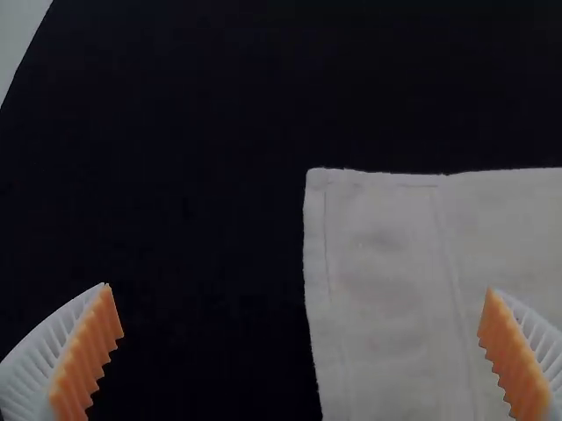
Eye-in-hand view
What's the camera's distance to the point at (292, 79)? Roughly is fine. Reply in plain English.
The depth of the point at (292, 79) is 36 cm.

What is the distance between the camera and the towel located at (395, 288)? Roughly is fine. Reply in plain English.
Seen from the camera, the towel located at (395, 288) lies at a depth of 26 cm.

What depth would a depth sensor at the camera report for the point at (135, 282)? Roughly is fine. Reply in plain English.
The point at (135, 282) appears at a camera distance of 26 cm.

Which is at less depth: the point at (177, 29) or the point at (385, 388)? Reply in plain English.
The nearer to the camera, of the point at (177, 29) and the point at (385, 388), is the point at (385, 388).

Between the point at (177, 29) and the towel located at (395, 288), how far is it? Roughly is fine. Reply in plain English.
The real-world distance between the towel located at (395, 288) and the point at (177, 29) is approximately 29 cm.

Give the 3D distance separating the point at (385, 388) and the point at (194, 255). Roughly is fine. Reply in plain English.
The real-world distance between the point at (385, 388) and the point at (194, 255) is approximately 13 cm.

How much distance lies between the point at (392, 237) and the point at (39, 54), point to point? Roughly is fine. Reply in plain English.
Between the point at (392, 237) and the point at (39, 54), the distance is 36 cm.

